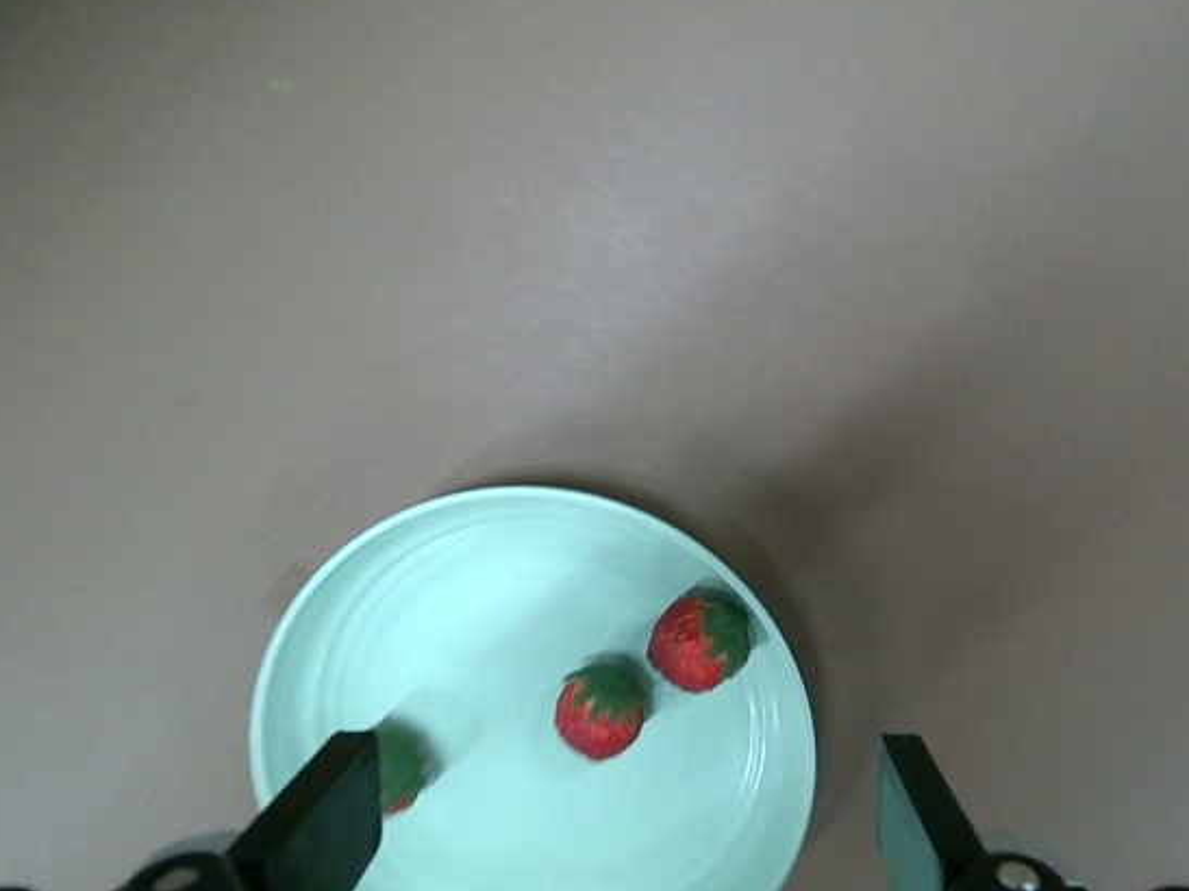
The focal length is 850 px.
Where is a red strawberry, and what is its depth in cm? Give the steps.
Location: (701, 642)
Edges: (665, 676), (739, 602)
Apparent span = √((739 − 665)² + (676 − 602)²) = 105 px
Physical span ≈ 3.5 cm
Depth = focal length × physical span ÷ apparent span = 850 × 3.5 ÷ 105 = 28.3 cm
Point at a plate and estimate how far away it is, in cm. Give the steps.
Location: (453, 618)
Edges: (253, 716), (809, 716)
Apparent span = 809 − 253 = 556 px
Physical span ≈ 19.3 cm
Depth = focal length × physical span ÷ apparent span = 850 × 19.3 ÷ 556 = 29.5 cm
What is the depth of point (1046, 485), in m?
0.292
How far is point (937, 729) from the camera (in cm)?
30.7
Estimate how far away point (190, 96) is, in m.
0.285
